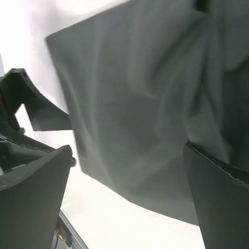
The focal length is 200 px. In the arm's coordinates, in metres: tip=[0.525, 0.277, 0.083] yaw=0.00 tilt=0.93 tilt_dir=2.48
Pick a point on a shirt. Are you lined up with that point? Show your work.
Shirt: at (138, 103)
Going straight down, the gripper lands at: (163, 134)
Gap right in the image ≈ -0.031 m
Gap up in the image ≈ 0.021 m
Image right, in the arm's axes = (cos(yaw), sin(yaw)) = (cos(0.00), sin(0.00)) = (1.000, 0.000)
Image up, in the arm's axes = (-sin(yaw), cos(yaw)) = (0.000, 1.000)
Move = gap right × image right + gap up × image up = -0.031 × (1.000, 0.000) + 0.021 × (0.000, 1.000) = (-0.031, 0.021) m
Goal = tip + move = (0.525, 0.277) + (-0.031, 0.021) = (0.494, 0.298) m
Distance to move = √((-0.031)² + 0.021²) = 0.037 m
Lined up (within 0.02 m)? 0.037 ≥ 0.02, so no
